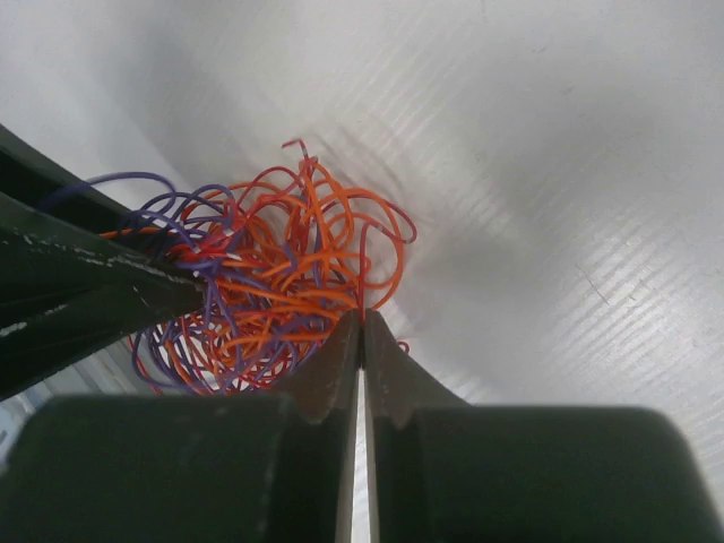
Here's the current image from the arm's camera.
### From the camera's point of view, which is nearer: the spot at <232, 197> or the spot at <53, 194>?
the spot at <53, 194>

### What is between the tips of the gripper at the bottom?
A thin red strand

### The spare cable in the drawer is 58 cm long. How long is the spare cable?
The spare cable is 58 cm long.

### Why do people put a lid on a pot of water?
A lid keeps the heat in, so the water boils sooner.

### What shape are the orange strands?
Thin, curved and looped

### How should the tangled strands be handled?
Pull one strand out slowly and gently so the tangle doesn't tighten.

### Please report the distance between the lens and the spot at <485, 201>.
15.6cm

